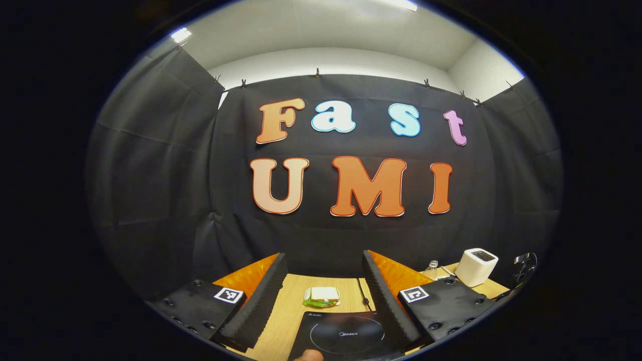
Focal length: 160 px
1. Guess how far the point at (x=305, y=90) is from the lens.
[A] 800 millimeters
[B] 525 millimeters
A
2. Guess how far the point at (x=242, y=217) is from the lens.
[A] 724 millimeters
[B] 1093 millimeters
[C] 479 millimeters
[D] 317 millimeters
A
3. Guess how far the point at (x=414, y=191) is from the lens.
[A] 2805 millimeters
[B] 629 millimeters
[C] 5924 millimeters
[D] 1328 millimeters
B
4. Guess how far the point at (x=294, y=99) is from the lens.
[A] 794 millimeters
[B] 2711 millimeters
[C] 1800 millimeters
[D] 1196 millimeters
A
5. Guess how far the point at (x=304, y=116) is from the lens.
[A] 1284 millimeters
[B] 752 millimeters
B
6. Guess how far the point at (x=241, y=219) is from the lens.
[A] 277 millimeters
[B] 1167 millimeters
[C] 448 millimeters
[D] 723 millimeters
D
